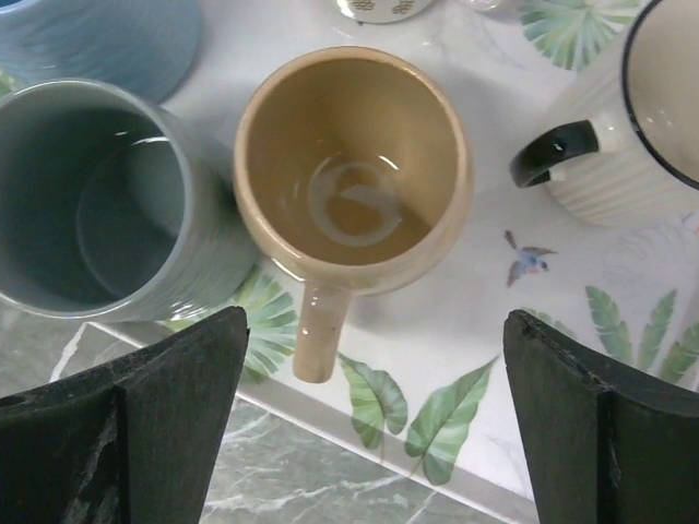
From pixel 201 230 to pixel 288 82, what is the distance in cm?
6.5

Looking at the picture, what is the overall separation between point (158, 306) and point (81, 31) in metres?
0.120

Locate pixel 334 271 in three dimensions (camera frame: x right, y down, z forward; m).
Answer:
(-0.005, 0.003, 0.173)

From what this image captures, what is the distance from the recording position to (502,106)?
10.43 inches

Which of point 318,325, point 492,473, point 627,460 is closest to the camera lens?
point 627,460

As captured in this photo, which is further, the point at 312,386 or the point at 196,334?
the point at 312,386

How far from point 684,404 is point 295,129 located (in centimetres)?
17.5

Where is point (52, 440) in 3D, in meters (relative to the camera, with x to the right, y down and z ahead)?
(-0.041, 0.025, 0.070)

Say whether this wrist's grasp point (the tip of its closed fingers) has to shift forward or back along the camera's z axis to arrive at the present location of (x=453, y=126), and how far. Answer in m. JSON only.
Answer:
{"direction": "forward", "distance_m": 0.025}

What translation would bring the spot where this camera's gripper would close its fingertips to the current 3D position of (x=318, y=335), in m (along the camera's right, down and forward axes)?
(-0.020, 0.010, 0.033)

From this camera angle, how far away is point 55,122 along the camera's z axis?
202mm

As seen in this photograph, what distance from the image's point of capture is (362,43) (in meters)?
0.270

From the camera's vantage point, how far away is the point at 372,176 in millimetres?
259

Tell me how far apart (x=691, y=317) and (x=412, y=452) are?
176 millimetres

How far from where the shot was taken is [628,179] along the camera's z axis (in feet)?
0.605

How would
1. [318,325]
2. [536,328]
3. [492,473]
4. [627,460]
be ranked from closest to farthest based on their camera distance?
[627,460] < [536,328] < [318,325] < [492,473]

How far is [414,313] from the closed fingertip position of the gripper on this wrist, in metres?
0.114

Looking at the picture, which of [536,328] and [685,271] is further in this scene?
[685,271]

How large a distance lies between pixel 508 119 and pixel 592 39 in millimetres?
72

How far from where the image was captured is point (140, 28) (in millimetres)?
228

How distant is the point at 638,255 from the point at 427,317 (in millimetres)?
127

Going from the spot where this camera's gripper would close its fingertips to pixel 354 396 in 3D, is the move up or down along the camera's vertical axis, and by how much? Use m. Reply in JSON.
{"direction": "down", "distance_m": 0.055}

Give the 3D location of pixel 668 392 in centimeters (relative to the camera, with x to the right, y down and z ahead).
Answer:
(5.5, 2.3, 7.7)

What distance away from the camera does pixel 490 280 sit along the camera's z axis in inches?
10.19

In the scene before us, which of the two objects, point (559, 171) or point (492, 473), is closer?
point (559, 171)

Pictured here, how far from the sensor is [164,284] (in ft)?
0.598

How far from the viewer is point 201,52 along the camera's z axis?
274mm
